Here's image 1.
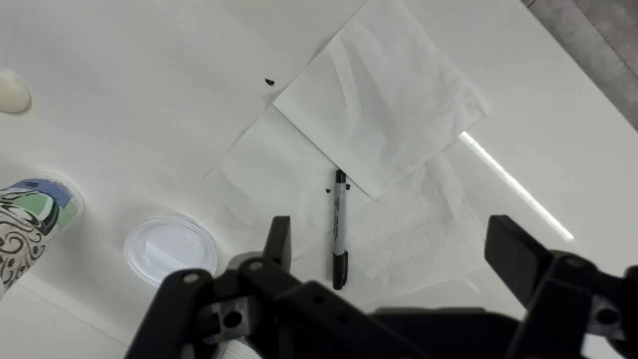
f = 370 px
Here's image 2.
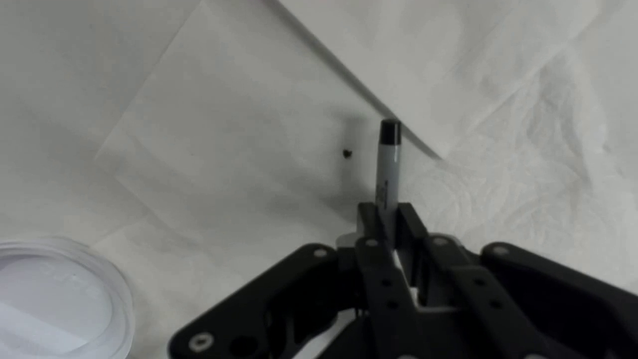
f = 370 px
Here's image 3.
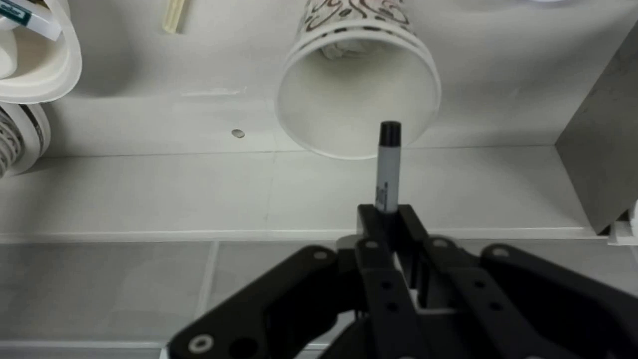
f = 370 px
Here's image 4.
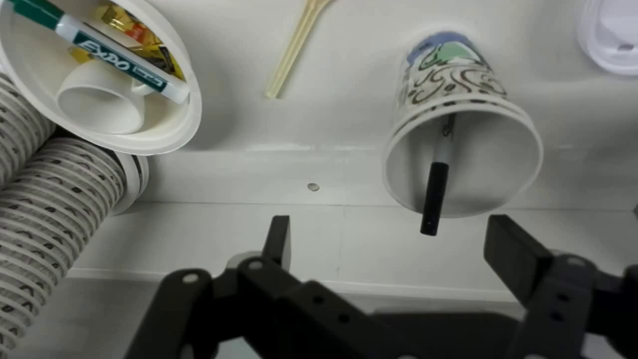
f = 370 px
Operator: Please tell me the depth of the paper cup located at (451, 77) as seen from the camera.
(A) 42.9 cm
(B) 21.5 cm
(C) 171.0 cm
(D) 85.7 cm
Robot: B
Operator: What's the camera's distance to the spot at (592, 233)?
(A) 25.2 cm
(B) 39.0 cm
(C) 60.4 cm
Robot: B
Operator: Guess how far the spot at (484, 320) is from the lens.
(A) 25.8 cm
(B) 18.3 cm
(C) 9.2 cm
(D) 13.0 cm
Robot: C
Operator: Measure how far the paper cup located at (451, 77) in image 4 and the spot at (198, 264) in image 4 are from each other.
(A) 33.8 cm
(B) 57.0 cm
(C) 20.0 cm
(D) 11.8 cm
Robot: A
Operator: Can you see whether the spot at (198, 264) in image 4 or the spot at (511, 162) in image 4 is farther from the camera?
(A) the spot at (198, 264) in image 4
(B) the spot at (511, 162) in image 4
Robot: A
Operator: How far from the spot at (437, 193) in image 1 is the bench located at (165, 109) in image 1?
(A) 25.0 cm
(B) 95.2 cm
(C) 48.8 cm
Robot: A
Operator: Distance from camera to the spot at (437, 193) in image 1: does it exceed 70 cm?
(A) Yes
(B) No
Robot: B
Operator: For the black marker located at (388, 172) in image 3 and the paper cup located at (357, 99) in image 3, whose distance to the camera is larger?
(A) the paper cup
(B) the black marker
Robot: A
